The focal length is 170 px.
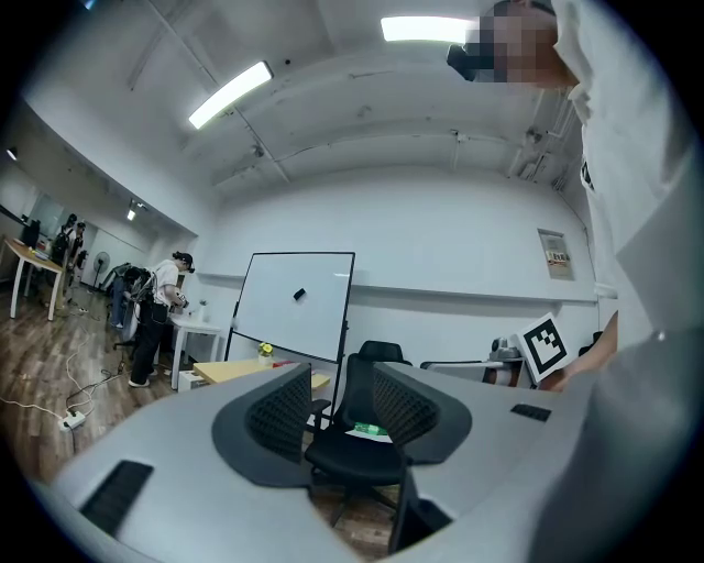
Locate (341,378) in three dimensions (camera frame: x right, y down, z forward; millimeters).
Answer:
(-79, 863, 1341)

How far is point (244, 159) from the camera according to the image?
85.83 inches

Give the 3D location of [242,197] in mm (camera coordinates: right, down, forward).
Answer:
(-2121, -1652, 2733)

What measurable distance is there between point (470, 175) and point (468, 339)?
1922 millimetres

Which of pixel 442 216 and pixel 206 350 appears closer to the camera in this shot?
pixel 442 216

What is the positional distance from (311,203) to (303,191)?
1.186 feet

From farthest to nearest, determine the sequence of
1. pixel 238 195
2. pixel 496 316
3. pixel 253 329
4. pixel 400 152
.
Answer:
1. pixel 238 195
2. pixel 400 152
3. pixel 253 329
4. pixel 496 316

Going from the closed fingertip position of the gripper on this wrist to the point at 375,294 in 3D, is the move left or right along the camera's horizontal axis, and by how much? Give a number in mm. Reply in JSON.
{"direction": "right", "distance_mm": 233}

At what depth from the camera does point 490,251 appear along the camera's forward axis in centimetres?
127.7

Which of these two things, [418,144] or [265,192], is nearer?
[418,144]

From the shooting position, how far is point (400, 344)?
1366 millimetres

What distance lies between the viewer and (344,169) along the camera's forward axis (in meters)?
2.140

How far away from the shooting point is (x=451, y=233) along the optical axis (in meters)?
1.432

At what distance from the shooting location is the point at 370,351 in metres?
1.324

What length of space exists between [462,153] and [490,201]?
2.341 feet

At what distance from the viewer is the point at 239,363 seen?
36.39 inches

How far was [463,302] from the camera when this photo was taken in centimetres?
132.5

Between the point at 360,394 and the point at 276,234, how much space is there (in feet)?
6.655

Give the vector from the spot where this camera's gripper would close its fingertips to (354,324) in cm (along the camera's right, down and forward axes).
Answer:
(3.2, 35.9, 142.1)

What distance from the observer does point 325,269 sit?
1.463 metres

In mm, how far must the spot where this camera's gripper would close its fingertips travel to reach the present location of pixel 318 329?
1267

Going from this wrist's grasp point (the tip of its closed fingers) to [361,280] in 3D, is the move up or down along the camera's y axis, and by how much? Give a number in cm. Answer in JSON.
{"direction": "up", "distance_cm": 5.5}

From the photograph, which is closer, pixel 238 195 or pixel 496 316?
pixel 496 316

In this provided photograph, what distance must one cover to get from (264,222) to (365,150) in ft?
5.656

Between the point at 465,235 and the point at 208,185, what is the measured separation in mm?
4343

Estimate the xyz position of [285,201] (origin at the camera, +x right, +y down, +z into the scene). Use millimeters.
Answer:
(-966, -1183, 2244)

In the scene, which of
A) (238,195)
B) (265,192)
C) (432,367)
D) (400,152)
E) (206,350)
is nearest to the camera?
(432,367)
